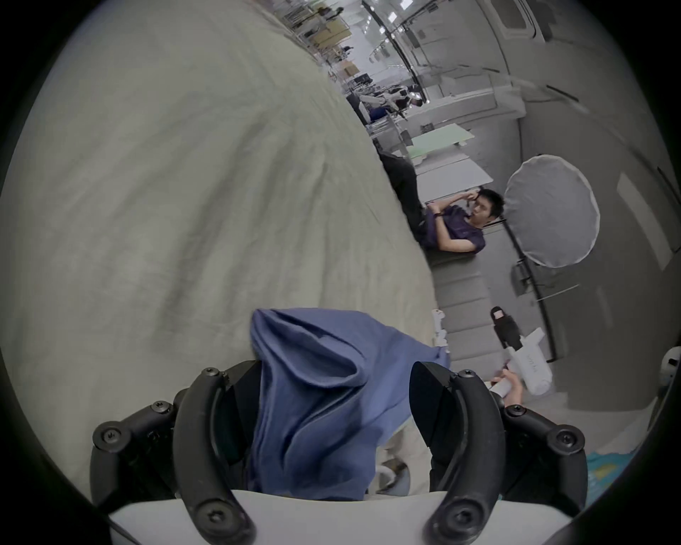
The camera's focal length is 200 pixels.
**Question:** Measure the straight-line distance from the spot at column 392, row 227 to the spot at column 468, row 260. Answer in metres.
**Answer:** 0.961 m

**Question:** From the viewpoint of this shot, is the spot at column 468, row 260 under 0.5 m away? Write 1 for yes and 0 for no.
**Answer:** 0

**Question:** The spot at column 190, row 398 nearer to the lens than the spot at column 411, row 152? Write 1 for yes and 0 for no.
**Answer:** 1

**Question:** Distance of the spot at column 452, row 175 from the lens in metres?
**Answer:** 2.838 m

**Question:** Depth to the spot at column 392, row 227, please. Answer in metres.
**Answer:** 0.518 m

